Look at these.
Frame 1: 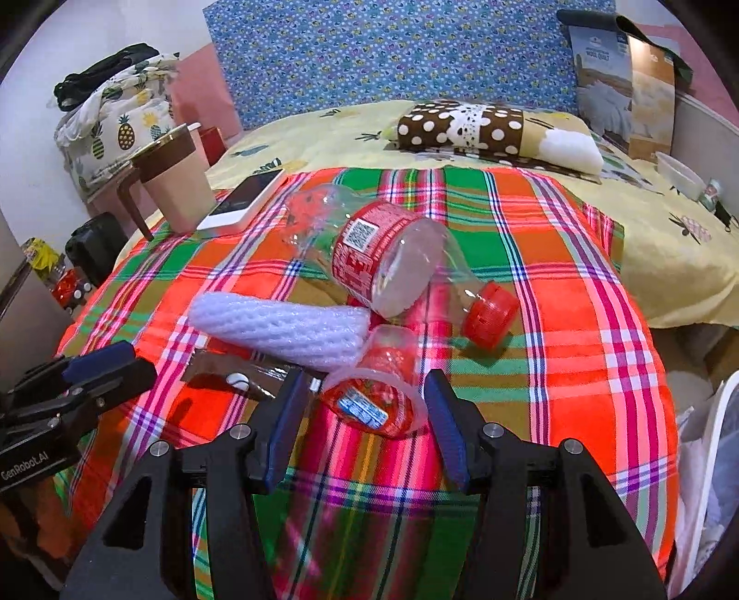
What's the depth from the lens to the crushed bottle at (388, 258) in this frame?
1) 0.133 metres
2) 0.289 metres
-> 1)
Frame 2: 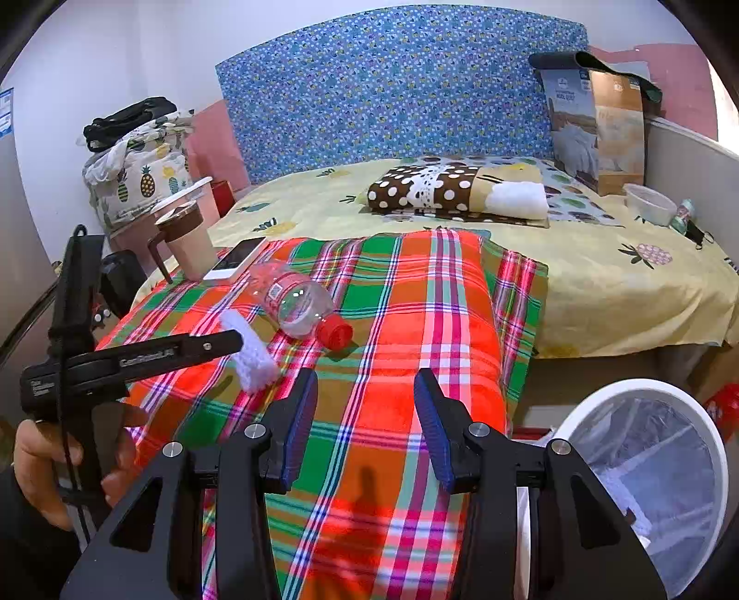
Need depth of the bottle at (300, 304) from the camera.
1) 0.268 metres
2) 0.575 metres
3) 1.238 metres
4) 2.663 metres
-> 1)
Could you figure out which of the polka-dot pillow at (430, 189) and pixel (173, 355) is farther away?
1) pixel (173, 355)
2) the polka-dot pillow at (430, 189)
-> 2)
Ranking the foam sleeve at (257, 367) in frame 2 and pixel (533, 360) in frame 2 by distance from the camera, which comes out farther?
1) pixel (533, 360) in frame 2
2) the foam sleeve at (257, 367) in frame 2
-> 1)
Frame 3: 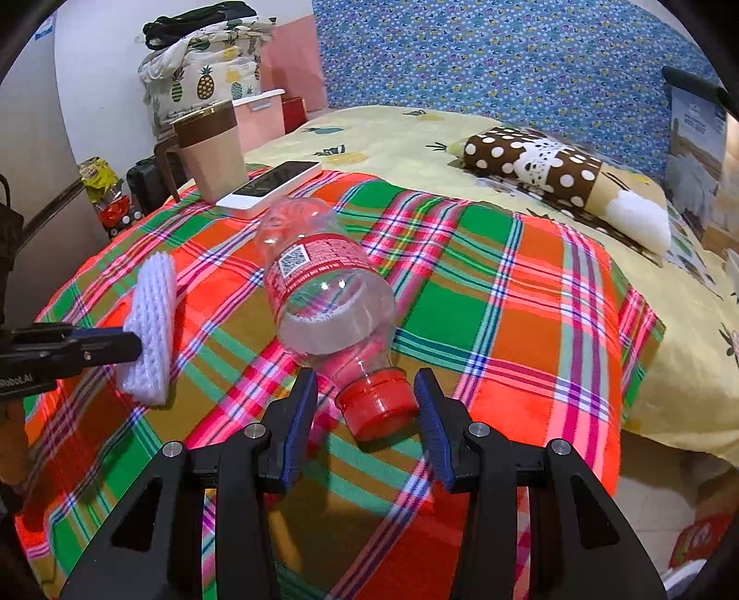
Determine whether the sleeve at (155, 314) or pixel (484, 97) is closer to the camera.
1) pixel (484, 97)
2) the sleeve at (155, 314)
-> 2)
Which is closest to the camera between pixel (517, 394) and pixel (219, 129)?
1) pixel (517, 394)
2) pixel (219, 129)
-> 1)
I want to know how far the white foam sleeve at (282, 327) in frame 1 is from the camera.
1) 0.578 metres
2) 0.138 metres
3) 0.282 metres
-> 2)
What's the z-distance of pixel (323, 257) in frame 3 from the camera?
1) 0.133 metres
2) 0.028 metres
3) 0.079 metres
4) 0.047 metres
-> 1)
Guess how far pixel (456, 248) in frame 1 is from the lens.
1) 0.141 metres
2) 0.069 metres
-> 1)
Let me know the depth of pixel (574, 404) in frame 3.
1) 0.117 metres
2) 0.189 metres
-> 1)
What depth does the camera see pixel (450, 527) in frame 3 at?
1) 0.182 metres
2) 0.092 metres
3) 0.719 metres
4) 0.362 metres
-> 2)
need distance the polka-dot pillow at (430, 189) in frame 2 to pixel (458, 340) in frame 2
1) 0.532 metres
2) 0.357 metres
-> 1)
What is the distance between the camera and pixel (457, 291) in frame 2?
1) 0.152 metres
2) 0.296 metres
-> 2)
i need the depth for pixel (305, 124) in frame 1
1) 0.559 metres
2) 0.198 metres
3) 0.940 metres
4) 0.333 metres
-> 3)
